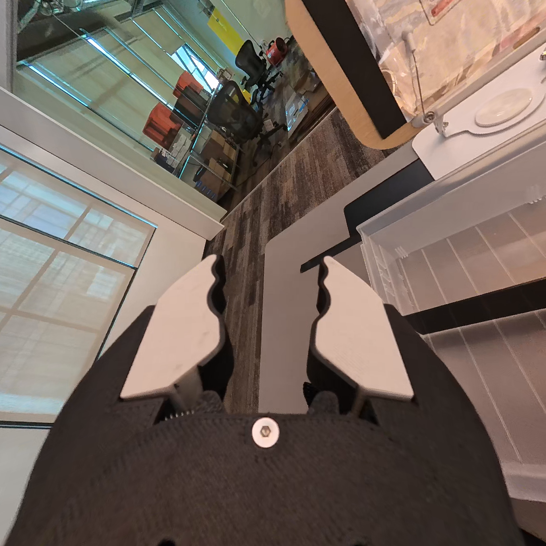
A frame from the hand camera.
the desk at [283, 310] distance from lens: 53.7 centimetres
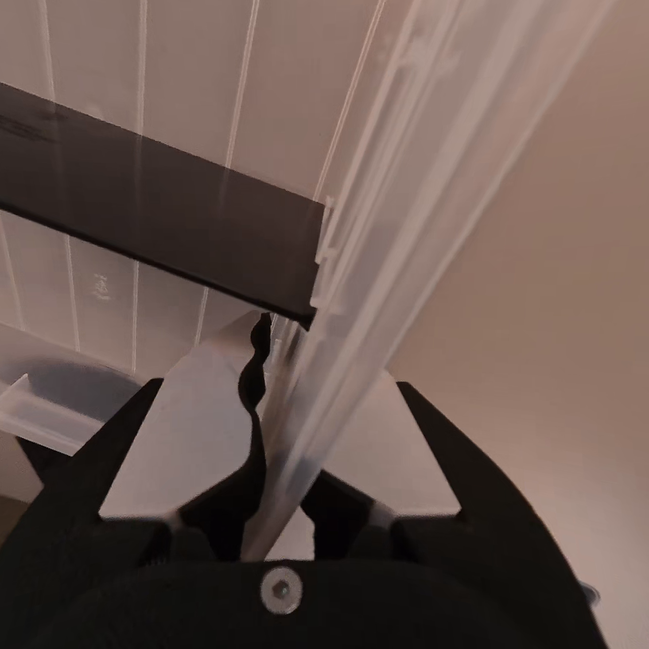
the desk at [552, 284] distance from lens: 14.5 centimetres
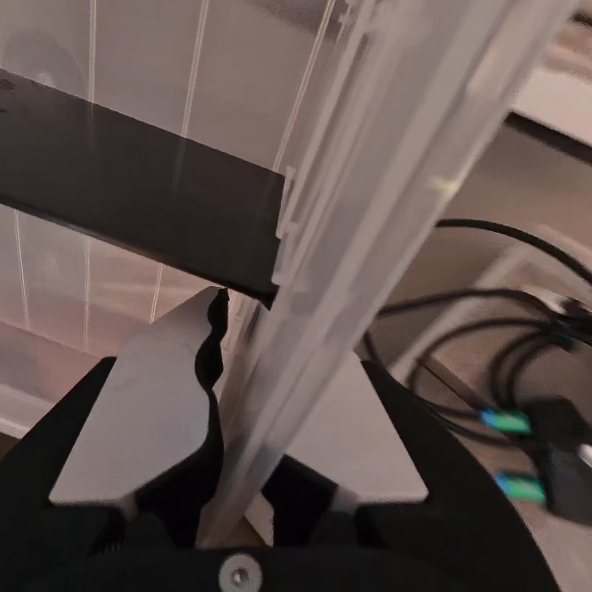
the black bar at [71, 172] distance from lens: 8.7 centimetres
